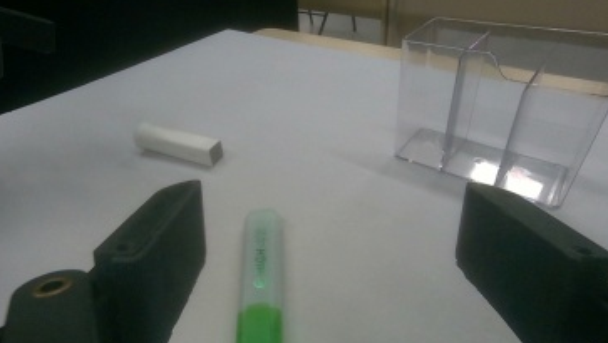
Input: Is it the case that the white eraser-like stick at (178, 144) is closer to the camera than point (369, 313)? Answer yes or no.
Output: no
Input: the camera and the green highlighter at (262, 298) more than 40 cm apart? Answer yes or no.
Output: no
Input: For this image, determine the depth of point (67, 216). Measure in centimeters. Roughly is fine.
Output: 29 cm
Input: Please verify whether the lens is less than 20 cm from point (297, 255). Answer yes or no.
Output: no
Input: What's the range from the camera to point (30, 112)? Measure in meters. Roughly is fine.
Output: 0.45 m
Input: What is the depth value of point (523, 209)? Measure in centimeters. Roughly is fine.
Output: 8 cm
